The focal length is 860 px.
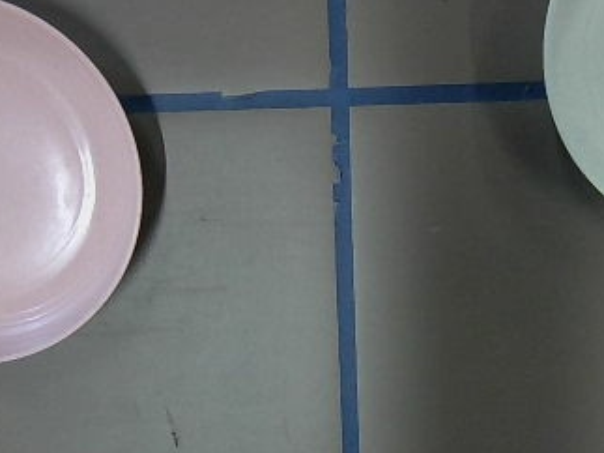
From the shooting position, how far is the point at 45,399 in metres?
0.525

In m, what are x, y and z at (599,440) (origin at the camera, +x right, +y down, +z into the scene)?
(0.174, 0.125, 0.496)

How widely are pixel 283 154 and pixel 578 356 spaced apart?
205 millimetres

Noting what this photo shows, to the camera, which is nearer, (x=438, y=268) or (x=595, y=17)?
(x=595, y=17)

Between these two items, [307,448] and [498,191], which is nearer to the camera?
[498,191]

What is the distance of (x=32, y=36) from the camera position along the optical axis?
47.7 centimetres

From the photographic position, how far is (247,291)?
502 millimetres

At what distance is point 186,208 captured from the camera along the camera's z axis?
0.497 meters

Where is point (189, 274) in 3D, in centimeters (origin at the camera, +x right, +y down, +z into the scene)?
(-6.4, 2.8, 50.4)

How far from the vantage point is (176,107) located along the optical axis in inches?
19.20

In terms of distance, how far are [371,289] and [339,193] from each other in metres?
0.058

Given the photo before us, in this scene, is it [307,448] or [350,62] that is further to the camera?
[307,448]

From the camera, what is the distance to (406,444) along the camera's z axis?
1.665 feet

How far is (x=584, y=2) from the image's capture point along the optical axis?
44.2 cm

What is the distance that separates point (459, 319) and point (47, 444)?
0.258m

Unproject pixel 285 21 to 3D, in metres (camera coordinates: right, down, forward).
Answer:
(-0.009, -0.112, 0.473)

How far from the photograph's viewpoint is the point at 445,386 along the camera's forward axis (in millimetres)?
499

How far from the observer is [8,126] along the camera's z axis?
1.629ft

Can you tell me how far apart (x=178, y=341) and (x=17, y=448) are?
4.77 inches

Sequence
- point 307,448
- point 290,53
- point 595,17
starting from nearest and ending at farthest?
point 595,17
point 290,53
point 307,448

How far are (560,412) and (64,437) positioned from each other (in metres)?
0.295

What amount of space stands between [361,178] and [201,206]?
0.093m

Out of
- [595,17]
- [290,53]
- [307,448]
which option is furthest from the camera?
[307,448]
